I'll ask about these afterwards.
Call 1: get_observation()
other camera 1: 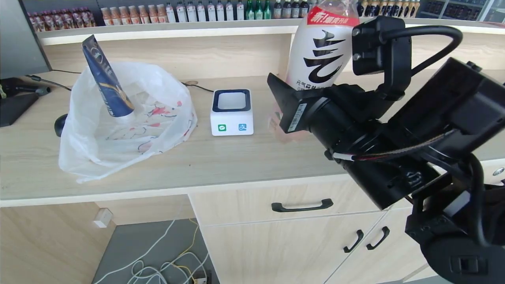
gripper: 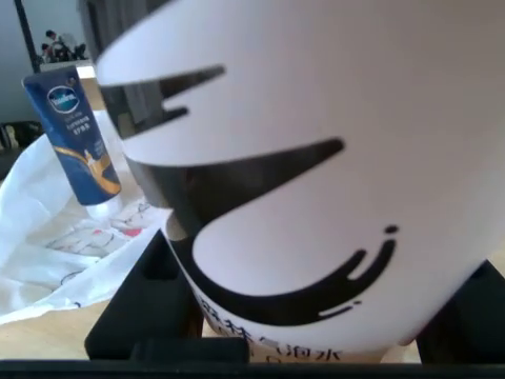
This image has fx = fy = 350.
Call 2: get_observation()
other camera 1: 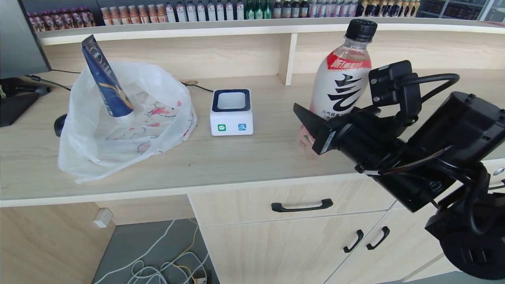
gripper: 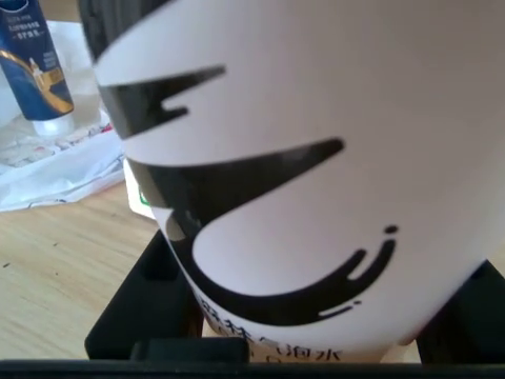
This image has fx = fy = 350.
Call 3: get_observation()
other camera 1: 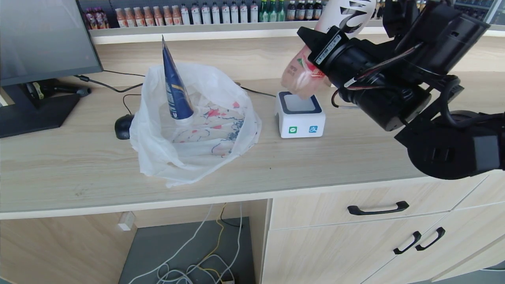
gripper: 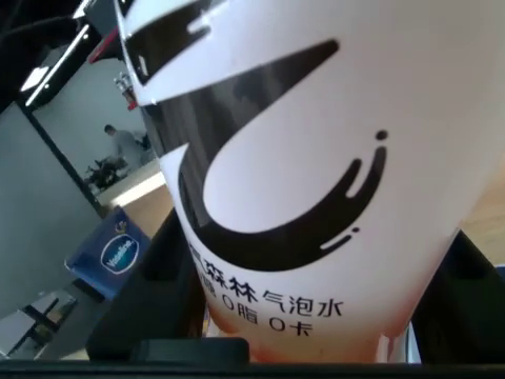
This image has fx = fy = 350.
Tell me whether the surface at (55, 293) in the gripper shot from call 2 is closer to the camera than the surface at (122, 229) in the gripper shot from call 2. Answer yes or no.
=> Yes.
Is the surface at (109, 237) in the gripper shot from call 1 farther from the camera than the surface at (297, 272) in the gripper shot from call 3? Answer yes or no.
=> Yes.
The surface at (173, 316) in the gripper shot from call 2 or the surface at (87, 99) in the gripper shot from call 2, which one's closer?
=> The surface at (173, 316) in the gripper shot from call 2.
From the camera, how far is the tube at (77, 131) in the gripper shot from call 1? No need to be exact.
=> About 44 cm.
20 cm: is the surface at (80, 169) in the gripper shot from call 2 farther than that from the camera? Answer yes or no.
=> Yes.
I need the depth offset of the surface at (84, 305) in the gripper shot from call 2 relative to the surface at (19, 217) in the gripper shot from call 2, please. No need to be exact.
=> About -8 cm.
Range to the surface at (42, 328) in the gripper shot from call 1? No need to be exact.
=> About 31 cm.
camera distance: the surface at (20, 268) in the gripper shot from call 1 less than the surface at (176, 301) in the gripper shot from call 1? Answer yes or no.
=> No.
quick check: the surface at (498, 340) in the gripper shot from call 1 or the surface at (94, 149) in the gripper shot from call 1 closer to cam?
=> The surface at (498, 340) in the gripper shot from call 1.
